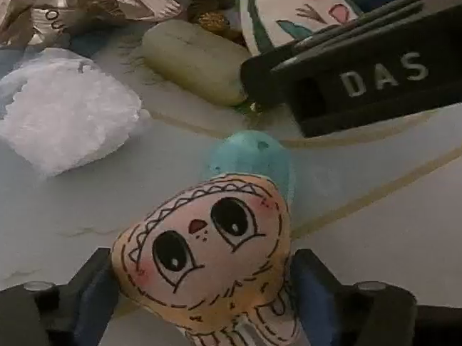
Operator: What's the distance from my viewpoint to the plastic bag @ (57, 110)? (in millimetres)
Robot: Estimated at 202 millimetres.
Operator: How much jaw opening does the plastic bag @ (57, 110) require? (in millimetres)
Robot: It's about 49 millimetres across.
